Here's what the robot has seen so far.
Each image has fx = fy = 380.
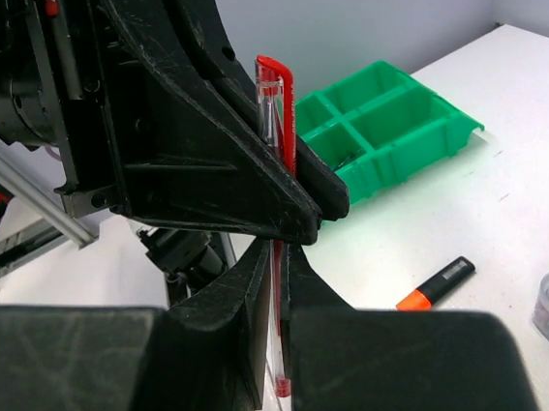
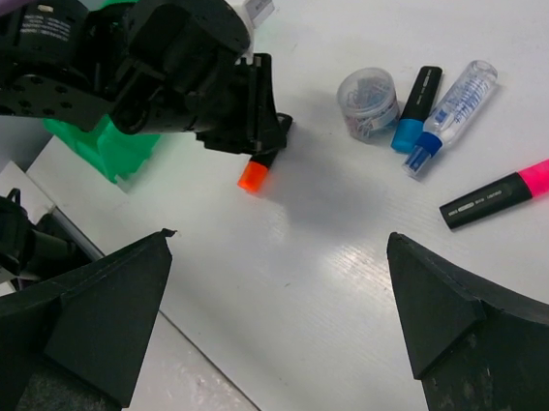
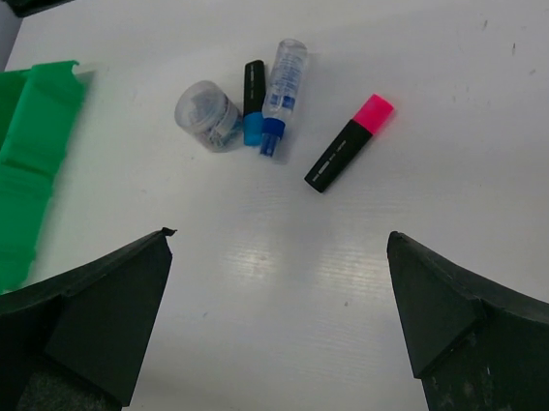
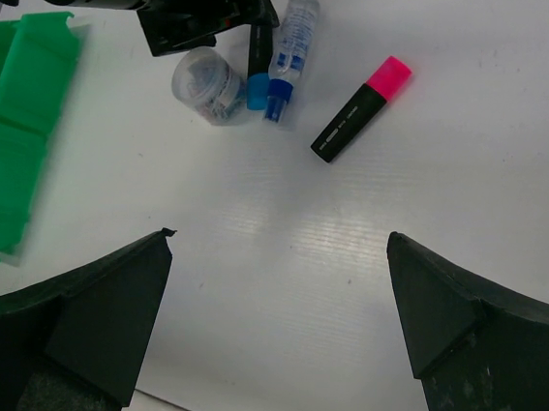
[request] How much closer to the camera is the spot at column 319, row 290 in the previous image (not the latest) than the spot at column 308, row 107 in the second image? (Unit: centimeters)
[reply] 12.7
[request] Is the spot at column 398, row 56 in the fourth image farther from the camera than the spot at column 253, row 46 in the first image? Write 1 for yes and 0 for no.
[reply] 0
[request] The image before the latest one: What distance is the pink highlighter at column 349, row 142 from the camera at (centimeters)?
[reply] 34.6
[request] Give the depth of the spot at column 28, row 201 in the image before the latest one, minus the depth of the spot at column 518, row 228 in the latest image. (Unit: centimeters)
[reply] 26.4
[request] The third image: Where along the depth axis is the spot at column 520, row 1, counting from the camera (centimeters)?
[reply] 32.2
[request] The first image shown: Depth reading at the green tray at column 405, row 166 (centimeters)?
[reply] 56.6
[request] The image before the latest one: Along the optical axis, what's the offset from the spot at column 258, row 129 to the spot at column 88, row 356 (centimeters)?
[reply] -30.4
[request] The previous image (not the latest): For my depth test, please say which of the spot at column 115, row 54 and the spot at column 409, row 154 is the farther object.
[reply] spot at column 115, row 54
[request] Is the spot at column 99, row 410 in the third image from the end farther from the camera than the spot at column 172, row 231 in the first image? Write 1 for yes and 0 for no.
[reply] 0
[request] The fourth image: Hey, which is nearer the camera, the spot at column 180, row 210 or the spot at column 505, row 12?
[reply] spot at column 505, row 12
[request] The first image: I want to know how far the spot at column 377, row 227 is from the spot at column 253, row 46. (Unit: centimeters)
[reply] 40.8
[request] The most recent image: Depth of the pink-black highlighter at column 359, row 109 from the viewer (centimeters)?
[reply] 31.7
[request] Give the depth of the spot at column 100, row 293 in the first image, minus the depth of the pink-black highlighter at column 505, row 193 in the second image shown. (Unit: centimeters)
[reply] 37.5
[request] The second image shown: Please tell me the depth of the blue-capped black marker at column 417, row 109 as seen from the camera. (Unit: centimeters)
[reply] 38.6
